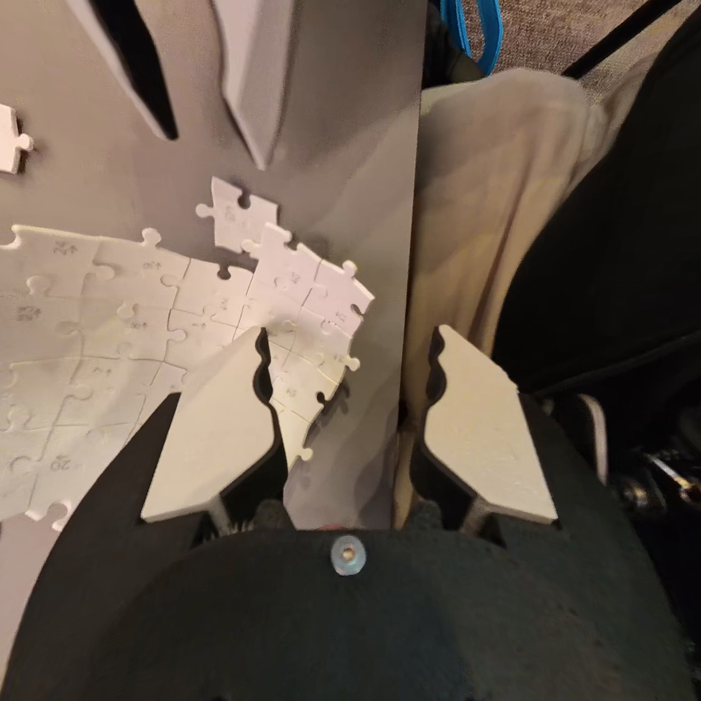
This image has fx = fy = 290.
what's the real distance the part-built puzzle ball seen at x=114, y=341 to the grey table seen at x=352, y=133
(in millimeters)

approx. 135 mm

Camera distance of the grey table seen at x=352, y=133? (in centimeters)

approx. 13.6 cm

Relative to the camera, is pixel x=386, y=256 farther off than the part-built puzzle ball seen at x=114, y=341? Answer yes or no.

yes

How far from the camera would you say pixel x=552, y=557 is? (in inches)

approx. 2.1 in

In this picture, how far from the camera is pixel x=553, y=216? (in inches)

approx. 6.6 in

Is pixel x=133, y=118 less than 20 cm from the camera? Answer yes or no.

yes

